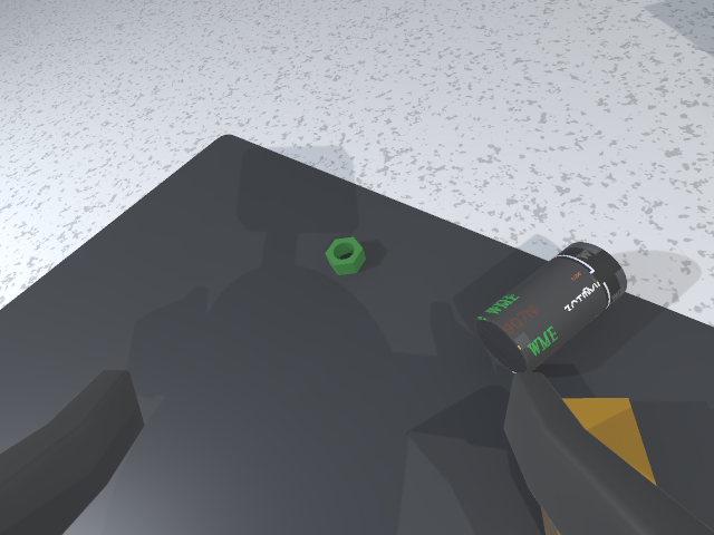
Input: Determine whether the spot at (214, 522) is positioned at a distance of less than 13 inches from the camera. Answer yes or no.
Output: yes
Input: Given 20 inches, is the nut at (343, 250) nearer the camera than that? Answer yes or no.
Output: yes
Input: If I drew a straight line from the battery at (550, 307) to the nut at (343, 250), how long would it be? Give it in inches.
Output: 3.9 inches
